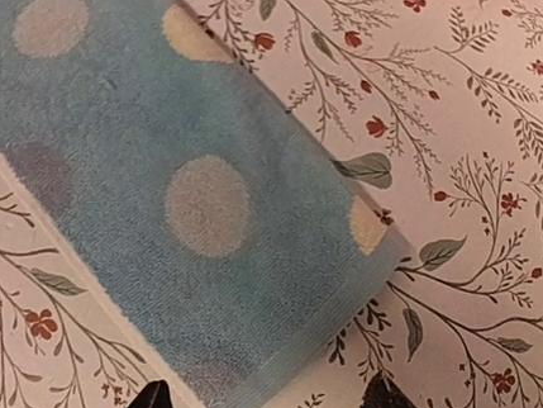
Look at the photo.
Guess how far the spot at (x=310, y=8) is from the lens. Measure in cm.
23.6 centimeters, roughly.
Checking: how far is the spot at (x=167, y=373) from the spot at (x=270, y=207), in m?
About 0.093 meters apart.
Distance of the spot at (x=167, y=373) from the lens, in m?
The depth is 0.185 meters.
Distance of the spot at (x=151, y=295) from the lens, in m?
Roughly 0.190 meters.
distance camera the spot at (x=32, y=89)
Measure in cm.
19.9 centimeters.
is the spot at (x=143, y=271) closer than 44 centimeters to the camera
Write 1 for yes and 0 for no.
1
